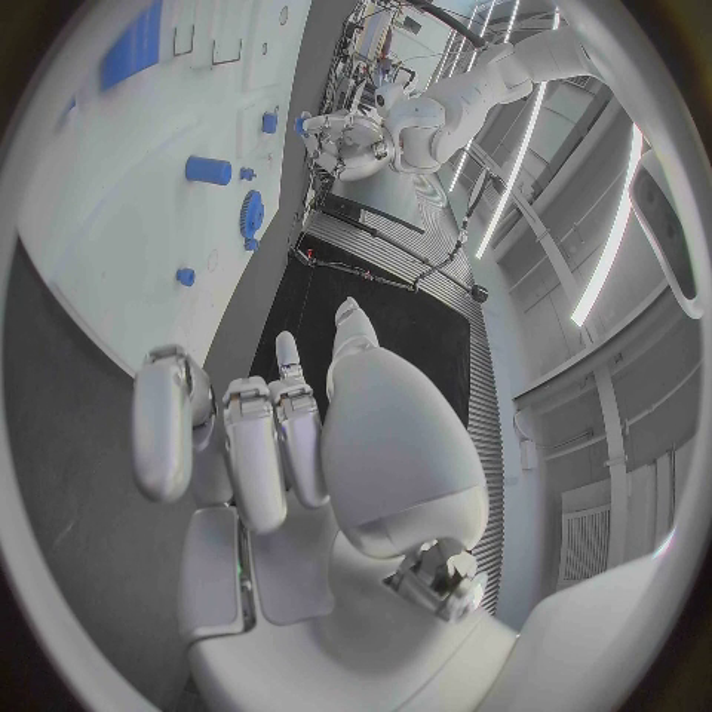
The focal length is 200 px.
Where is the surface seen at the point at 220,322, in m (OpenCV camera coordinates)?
(-0.206, -0.041, 0.280)

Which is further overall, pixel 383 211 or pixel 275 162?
pixel 383 211

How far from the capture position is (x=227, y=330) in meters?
0.320

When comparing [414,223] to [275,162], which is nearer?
[275,162]

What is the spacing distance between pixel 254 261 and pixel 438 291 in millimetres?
1387

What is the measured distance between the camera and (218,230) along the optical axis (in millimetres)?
195

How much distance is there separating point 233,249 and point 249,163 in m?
0.103

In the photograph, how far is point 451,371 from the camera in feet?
3.779

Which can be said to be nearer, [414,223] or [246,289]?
[246,289]

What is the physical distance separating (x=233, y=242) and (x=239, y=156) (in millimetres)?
100

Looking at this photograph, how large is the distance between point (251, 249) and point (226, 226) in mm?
85

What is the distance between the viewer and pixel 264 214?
1.108ft

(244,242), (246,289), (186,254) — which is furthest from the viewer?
(246,289)

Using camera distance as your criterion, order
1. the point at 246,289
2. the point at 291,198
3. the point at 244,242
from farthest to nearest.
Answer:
the point at 291,198 → the point at 246,289 → the point at 244,242

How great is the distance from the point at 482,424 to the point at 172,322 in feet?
5.491

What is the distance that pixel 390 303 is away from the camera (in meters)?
1.144

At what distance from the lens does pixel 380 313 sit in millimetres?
1099

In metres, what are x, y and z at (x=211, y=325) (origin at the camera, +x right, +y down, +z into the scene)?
(-0.197, -0.033, 0.246)

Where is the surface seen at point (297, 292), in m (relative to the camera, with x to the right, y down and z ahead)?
(-0.267, -0.254, 0.992)

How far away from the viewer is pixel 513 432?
5.046 ft

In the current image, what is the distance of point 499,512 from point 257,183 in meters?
2.013

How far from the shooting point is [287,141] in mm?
312

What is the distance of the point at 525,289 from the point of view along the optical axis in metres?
2.137
